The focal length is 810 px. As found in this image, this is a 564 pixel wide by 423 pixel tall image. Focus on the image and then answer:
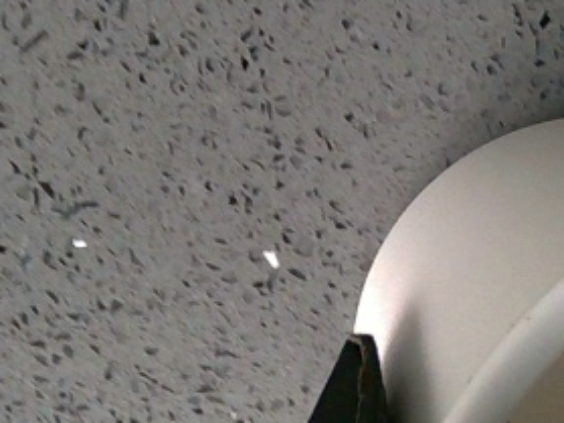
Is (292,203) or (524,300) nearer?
(524,300)

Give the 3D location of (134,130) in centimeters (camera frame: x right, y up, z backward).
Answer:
(-2.6, 1.4, -14.4)

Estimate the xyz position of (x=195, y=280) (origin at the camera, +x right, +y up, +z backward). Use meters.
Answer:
(-0.016, -0.013, -0.149)

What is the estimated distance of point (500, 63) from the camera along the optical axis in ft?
0.469

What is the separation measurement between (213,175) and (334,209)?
0.023 m

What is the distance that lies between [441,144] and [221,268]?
46mm

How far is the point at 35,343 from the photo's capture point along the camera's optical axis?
0.151 metres

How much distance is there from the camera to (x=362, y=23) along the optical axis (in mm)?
141

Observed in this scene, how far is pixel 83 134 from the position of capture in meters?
0.144

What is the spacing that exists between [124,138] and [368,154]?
0.044m

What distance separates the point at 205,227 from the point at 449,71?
0.171ft

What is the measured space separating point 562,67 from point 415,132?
2.9 centimetres

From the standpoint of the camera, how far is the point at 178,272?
0.149 metres

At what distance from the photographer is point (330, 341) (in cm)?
15.1

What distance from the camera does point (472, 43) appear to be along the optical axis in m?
0.142

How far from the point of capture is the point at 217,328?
150 mm

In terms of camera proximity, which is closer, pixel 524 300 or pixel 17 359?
pixel 524 300

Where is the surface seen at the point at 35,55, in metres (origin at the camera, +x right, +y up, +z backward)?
(-0.043, 0.027, -0.142)

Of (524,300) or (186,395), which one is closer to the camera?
(524,300)

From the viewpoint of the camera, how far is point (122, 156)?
14.5 centimetres
